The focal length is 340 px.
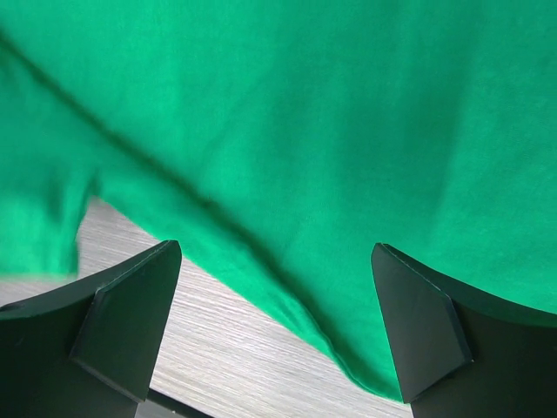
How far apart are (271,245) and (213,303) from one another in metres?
0.08

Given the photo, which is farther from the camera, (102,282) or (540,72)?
(540,72)

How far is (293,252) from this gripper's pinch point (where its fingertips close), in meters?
0.07

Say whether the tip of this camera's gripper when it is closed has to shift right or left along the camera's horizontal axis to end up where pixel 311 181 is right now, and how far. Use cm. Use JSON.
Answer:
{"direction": "right", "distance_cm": 2.1}

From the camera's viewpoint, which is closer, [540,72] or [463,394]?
[463,394]

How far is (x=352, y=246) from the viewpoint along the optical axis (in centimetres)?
20.0

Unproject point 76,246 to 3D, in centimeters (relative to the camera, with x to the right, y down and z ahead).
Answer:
(-18.2, 3.3, 30.2)

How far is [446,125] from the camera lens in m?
0.16

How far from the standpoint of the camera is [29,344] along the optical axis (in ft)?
0.20

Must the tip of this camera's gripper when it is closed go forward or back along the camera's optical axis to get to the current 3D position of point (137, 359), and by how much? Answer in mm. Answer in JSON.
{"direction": "back", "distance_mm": 42}

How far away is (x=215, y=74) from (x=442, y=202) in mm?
142

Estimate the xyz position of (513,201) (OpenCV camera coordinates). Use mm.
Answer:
(111, -3, 159)

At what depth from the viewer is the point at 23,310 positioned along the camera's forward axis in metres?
0.07

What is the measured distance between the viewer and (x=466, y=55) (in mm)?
146

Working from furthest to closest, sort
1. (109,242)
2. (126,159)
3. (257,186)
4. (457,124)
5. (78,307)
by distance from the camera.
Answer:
(109,242) → (126,159) → (257,186) → (457,124) → (78,307)

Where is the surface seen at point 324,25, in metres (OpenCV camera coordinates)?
(0.021, -0.088, 0.164)

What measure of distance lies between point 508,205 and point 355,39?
0.352ft

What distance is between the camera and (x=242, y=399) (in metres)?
0.29

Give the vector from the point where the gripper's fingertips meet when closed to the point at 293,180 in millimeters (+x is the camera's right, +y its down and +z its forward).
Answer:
(11, -34, 50)

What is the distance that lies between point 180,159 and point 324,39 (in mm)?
117

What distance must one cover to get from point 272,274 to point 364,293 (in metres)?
0.06

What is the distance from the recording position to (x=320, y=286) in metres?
0.22

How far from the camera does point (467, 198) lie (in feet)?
0.55

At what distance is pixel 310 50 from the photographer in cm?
17.0

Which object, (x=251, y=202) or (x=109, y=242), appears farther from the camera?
(x=109, y=242)

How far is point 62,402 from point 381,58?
0.562 ft

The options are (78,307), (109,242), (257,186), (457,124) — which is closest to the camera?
(78,307)
